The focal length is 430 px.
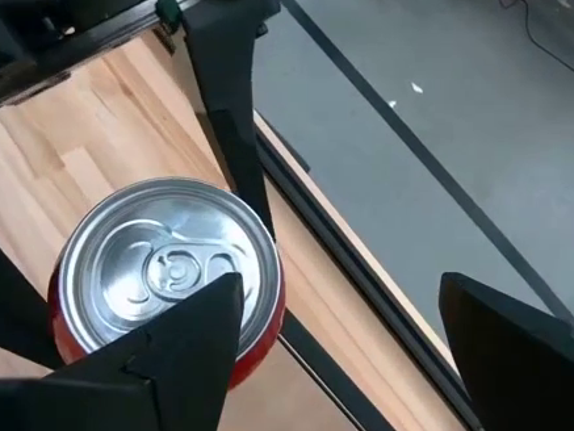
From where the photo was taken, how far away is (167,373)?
0.210 ft

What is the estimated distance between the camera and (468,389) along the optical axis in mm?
90

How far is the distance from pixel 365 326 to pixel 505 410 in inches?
13.14

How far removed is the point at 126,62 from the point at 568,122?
2.163 metres

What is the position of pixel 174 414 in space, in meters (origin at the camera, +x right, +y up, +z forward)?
(-0.017, -0.031, 0.067)

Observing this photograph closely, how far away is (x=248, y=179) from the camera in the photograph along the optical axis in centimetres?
14.0

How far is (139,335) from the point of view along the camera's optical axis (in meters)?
0.072

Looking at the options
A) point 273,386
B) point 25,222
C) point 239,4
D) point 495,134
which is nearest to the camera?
point 239,4

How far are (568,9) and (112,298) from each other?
3.077 metres

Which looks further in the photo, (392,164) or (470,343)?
(392,164)

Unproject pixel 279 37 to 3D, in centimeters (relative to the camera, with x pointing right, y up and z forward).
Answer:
(-2.9, 71.6, 171.4)

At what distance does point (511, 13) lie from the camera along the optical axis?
7.280 ft

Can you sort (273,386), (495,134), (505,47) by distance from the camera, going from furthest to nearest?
(505,47) → (495,134) → (273,386)

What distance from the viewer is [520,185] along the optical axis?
171.9 cm

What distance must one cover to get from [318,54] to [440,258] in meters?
0.940

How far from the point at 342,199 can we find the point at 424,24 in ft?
3.634

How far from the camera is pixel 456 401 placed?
14.89 inches

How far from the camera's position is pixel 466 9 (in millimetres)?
2132

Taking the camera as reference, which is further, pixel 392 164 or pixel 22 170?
pixel 392 164

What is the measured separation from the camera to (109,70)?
44.8 cm

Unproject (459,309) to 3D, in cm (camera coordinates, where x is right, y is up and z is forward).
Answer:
(3.9, -2.1, 9.3)

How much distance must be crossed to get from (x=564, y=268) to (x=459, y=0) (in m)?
1.439

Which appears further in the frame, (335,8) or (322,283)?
(335,8)
